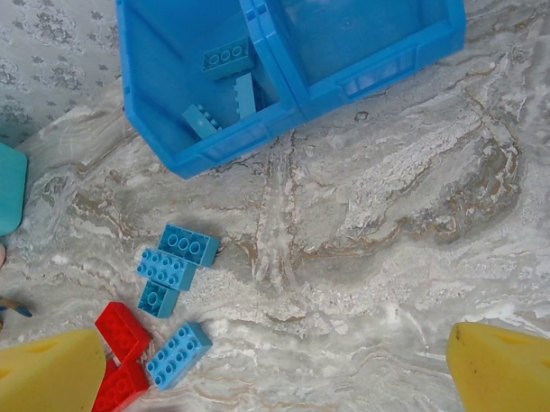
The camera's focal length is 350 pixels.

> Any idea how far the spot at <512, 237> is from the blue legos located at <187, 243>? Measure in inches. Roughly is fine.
12 inches
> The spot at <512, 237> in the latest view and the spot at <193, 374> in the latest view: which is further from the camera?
The spot at <193, 374> in the latest view
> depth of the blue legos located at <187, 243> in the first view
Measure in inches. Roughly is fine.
15 inches
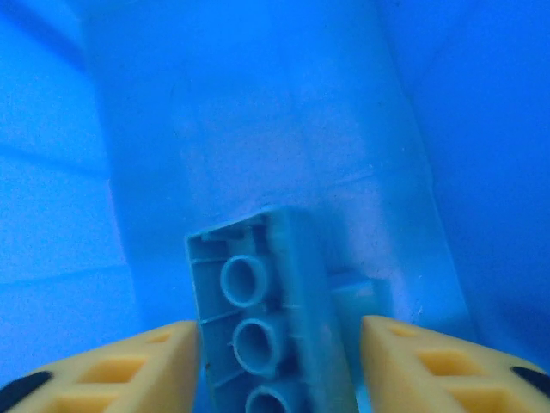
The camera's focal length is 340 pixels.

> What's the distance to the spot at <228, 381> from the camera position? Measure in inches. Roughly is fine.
3 inches
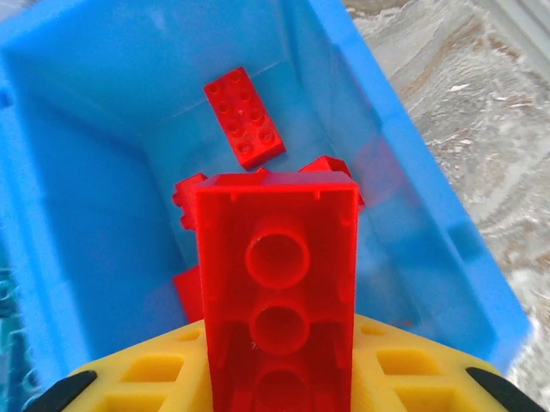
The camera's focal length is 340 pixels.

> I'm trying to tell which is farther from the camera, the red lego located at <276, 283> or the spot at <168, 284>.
The spot at <168, 284>
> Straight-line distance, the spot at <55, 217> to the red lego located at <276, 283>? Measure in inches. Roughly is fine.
5 inches
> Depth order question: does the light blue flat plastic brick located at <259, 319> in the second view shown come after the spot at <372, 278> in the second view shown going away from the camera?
No
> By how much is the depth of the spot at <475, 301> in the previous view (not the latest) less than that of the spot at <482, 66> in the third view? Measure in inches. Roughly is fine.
4 inches
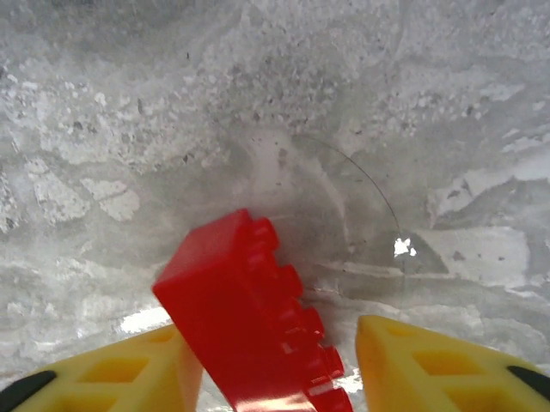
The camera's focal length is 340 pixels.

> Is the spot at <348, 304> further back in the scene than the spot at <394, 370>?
Yes
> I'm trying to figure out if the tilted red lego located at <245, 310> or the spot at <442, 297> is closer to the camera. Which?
The tilted red lego located at <245, 310>
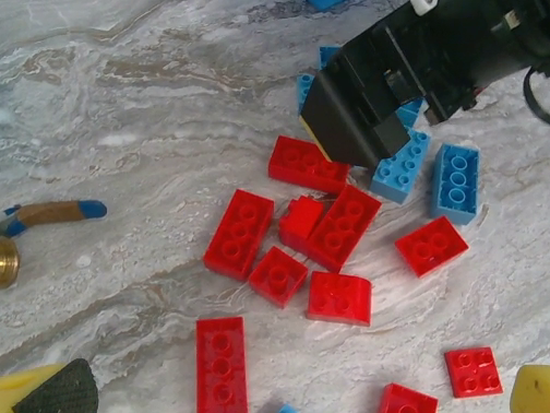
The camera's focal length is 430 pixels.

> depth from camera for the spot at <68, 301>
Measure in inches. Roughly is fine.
13 inches
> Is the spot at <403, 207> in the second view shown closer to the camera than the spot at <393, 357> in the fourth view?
No
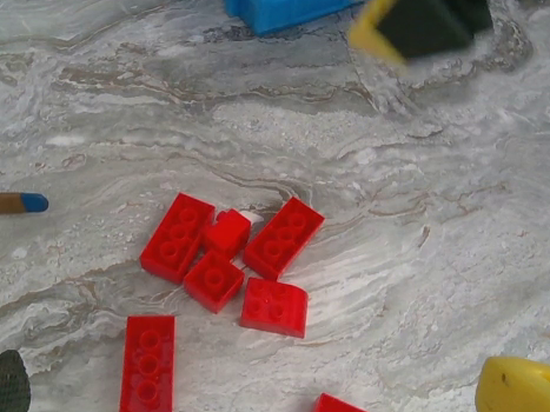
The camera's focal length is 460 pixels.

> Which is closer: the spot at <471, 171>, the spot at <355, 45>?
The spot at <355, 45>
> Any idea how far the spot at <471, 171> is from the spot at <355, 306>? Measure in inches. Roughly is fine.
7 inches
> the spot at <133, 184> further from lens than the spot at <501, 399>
Yes
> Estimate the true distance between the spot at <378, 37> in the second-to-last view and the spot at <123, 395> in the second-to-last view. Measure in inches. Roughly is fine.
11 inches
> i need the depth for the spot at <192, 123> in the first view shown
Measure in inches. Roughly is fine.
16 inches
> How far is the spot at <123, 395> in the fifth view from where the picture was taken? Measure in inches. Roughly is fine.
11 inches
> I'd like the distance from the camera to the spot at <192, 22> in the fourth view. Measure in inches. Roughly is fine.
3 inches
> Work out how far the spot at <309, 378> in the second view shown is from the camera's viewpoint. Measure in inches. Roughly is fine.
3 inches
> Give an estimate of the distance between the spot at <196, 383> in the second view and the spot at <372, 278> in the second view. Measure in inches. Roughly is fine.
3 inches
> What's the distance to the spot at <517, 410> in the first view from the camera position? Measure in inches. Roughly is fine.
3 inches
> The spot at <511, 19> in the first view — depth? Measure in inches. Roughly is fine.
13 inches
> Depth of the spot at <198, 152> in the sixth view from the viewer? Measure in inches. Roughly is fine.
16 inches
